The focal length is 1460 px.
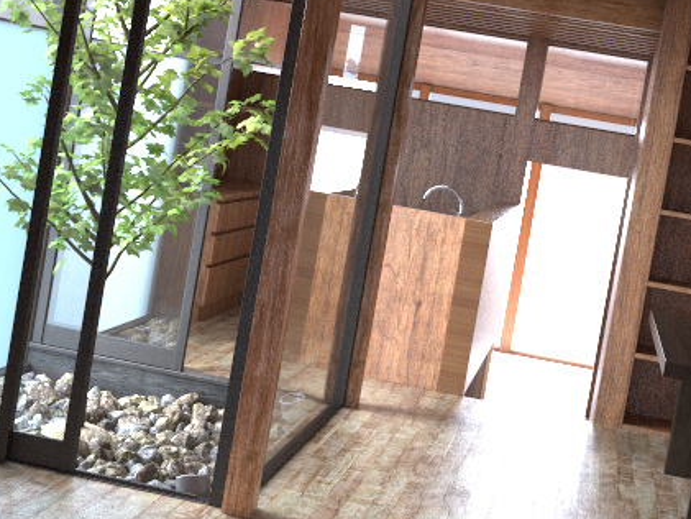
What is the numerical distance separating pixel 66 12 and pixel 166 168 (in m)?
1.21

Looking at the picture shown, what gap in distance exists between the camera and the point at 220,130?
590cm

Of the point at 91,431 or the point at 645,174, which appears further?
the point at 645,174

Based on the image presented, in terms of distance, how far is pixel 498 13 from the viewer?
28.1 feet

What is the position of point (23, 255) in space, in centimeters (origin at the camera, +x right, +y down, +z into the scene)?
(-111, -2, 506)

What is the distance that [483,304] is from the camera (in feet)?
26.6

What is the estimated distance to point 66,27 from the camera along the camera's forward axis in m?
4.95

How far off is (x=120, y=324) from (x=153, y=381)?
325 mm

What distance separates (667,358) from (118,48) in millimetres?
2233

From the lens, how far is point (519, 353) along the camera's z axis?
12387mm

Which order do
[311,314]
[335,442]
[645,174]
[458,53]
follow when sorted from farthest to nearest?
[458,53], [645,174], [335,442], [311,314]

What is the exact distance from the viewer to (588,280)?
12259mm

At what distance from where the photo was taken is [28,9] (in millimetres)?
4991

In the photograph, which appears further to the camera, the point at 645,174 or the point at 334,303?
the point at 645,174

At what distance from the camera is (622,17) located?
7.87 m

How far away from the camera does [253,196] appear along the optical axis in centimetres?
950

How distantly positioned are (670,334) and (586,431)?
59.7 inches

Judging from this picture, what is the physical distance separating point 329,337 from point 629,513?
4.85ft

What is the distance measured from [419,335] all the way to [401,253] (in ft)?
1.47

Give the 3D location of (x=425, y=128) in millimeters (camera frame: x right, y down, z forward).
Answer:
(566, -918, 10185)

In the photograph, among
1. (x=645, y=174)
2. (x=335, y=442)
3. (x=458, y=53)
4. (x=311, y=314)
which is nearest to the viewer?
(x=311, y=314)

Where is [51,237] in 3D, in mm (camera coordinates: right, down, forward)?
(-1019, -79, 5086)
